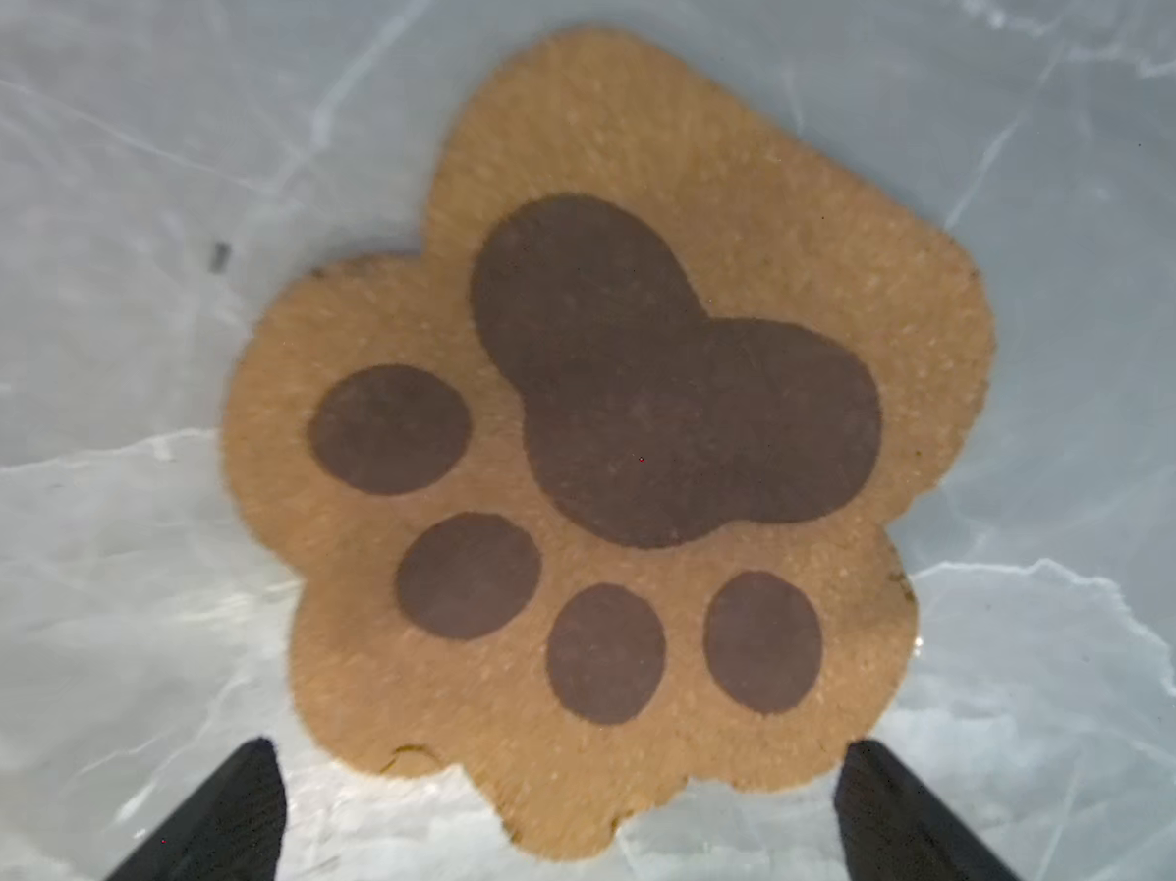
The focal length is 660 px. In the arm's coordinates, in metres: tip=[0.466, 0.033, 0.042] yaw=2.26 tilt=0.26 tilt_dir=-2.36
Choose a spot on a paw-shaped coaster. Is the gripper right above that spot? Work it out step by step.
Paw-shaped coaster: pixel (598, 398)
Spot straight below the gripper: (565, 687)
Error right in the picture ~ 0.005 m
Error up in the picture ~ 0.047 m
Picture right, in the arm's axes = (cos(yaw), sin(yaw)) = (cos(2.26), sin(2.26)) = (-0.636, 0.772)
Picture up, in the arm's axes = (-sin(yaw), cos(yaw)) = (-0.772, -0.636)
Move = error right * picture right + error up * picture up = 0.005 * (-0.636, 0.772) + 0.047 * (-0.772, -0.636) = (-0.039, -0.026) m
Goal = tip + move = (0.466, 0.033) + (-0.039, -0.026) = (0.427, 0.007) m
Length of the move = sqrt((-0.039)**2 + (-0.026)**2) = 0.047 m
Lined up (within 0.02 m)? 0.047 >= 0.02, so no
